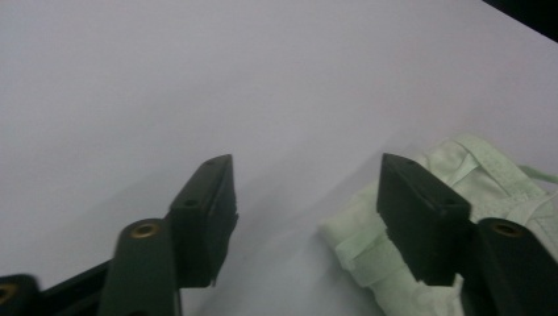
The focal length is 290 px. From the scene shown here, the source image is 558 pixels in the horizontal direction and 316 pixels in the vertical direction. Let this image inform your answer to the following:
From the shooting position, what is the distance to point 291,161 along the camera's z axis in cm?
15.6

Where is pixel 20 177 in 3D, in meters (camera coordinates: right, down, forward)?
(-0.115, 0.008, 0.126)

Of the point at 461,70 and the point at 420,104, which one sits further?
the point at 461,70

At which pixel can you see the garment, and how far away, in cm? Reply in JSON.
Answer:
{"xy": [461, 183], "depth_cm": 13.1}

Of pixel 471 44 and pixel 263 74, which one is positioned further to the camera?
pixel 471 44

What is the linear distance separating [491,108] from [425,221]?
218 mm

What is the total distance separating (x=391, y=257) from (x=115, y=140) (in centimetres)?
13.8

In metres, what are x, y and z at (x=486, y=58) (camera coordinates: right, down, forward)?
(0.202, -0.097, 0.277)

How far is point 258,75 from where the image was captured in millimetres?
193

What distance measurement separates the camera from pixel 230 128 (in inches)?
6.43

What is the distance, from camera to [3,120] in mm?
139

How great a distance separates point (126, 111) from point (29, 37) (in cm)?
8.2

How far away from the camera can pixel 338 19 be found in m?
0.258

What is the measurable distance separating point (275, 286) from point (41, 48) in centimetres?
19.0

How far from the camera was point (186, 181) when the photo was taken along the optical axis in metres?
0.140

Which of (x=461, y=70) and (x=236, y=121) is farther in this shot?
(x=461, y=70)

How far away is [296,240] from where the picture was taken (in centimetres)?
13.3

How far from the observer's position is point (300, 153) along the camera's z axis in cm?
16.0
